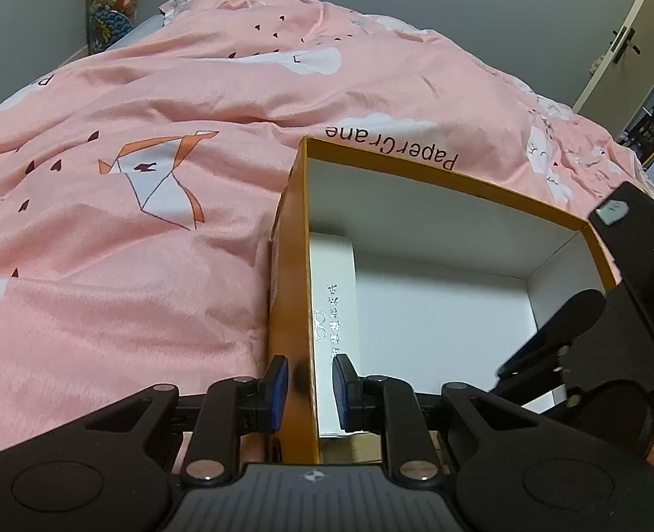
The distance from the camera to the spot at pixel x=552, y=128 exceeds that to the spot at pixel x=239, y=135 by 456 millimeters.
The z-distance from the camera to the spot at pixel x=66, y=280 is 194 millimeters.
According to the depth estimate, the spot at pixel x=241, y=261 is 255 millimeters from the camera.
